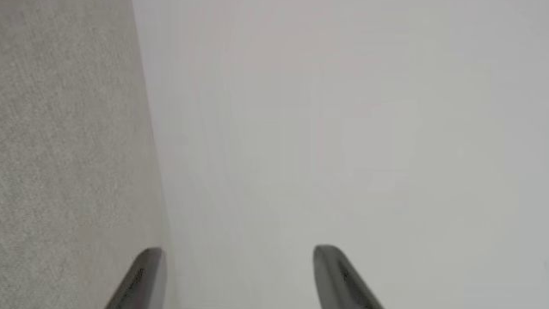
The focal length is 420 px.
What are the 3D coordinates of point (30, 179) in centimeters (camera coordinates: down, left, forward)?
(1.2, 11.7, 19.4)

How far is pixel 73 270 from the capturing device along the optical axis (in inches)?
9.12

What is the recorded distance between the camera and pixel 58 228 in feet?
0.715

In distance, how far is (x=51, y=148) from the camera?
0.214 metres

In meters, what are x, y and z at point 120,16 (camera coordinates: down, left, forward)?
(-0.107, 0.120, 0.333)

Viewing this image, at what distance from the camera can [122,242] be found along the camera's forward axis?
1.021 ft

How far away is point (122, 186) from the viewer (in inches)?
12.52

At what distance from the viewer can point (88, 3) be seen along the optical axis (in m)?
0.268

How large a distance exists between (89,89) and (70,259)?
10.5 cm

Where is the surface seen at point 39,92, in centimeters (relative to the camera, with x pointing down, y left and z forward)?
(-3.1, 11.7, 20.5)

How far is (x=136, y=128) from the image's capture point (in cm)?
36.3

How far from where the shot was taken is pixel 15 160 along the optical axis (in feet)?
0.605

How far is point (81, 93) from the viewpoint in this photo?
9.91 inches
